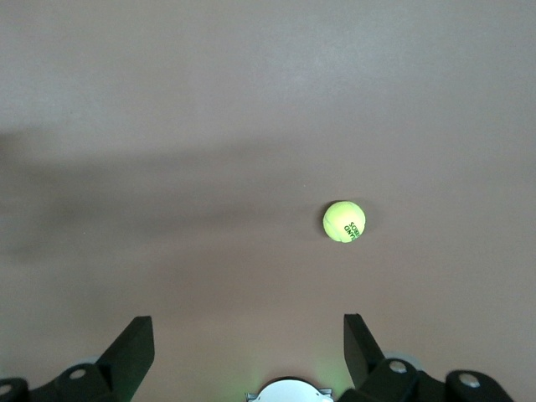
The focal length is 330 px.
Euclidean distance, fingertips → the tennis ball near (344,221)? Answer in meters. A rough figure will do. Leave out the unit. 0.38
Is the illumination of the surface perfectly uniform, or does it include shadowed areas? It includes soft shadowed areas.
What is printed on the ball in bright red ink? The printing is dark, not red.
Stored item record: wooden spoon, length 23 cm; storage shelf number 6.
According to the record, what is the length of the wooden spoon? The wooden spoon is 23 cm long.
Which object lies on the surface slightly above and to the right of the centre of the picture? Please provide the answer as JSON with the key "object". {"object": "tennis ball"}
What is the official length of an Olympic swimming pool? An Olympic swimming pool is 50 metres long.
